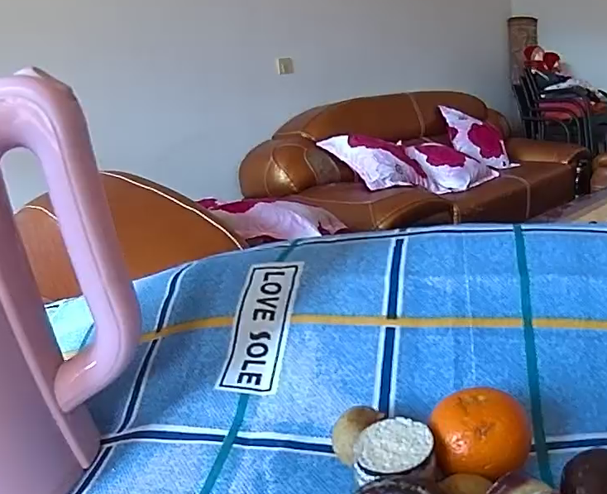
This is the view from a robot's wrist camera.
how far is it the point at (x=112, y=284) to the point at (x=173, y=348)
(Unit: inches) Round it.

about 4 inches

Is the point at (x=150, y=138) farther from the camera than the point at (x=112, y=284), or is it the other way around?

the point at (x=150, y=138)

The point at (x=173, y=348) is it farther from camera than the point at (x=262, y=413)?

yes

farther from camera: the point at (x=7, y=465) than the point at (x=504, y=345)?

no

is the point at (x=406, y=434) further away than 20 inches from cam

no

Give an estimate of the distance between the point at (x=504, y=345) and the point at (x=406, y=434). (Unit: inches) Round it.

about 4 inches

